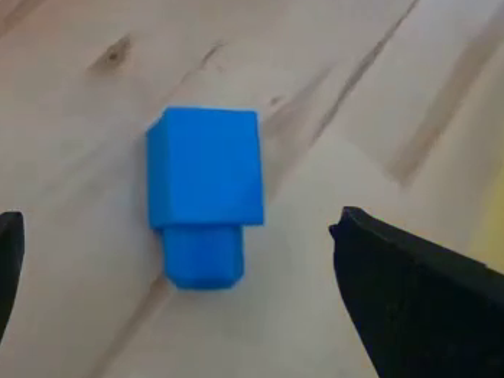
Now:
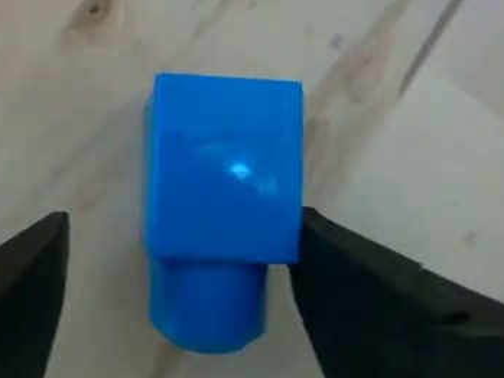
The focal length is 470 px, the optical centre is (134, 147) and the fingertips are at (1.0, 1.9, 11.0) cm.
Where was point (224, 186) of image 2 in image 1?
[212, 175]
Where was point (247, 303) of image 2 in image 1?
[231, 252]
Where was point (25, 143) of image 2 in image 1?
[55, 142]
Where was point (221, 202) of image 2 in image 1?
[210, 184]
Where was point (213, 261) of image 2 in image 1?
[205, 224]
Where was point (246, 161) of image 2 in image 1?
[223, 162]
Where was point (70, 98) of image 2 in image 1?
[91, 115]
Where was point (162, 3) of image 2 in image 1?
[161, 59]
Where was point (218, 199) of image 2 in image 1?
[208, 182]
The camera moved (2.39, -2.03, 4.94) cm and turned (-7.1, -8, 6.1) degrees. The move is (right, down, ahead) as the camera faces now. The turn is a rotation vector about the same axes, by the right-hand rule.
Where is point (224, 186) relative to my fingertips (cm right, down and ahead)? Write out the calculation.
In image 1: (212, 175)
Lens distortion: small
Corrected for the turn = (212, 175) rotated by (7.1, 8, -6.1) degrees = (281, 104)
Disparity in y = 104 - 186 = -82 px
Pixels from centre = 104 - 147 = -43 px
Depth = (focal length · move down - pixels from centre · move ahead) / disparity = (470 · (-2.03) - (-43) · 4.94) / (-82) = (-954.1 - (-212.42)) / (-82) = -741.68 / (-82) = 9.0 cm
Right of the camera = (x - centre x) · depth / focal length = (224 - 134) · 9.0 / 470 = 1.7 cm
Down from the camera = (y - centre y) · depth / focal length = (186 - 147) · 9.0 / 470 = 0.7 cm
Offset = (right, down, depth) - fingertips = (1.7, 0.7, 9.0) - (1.0, 1.9, 11.0) = (0.7, -1.2, -2.0) cm
Between the fingers? maybe
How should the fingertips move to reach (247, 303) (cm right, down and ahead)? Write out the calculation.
In image 1: (231, 252)
Lens distortion: small
Corrected for the turn = (231, 252) rotated by (7.1, 8, -6.1) degrees = (307, 181)
Disparity in y = 181 - 303 = -122 px
Pixels from centre = 181 - 147 = 34 px
Depth = (focal length · move down - pixels from centre · move ahead) / disparity = (470 · (-2.03) - 34 · 4.94) / (-122) = (-954.1 - 167.96) / (-122) = -1122.06 / (-122) = 9.2 cm
Right of the camera = (x - centre x) · depth / focal length = (247 - 134) · 9.2 / 470 = 2.2 cm
Down from the camera = (y - centre y) · depth / focal length = (303 - 147) · 9.2 / 470 = 3.1 cm
Offset = (right, down, depth) - fingertips = (2.2, 3.1, 9.2) - (1.0, 1.9, 11.0) = (1.2, 1.2, -1.8) cm
Between the fingers? yes
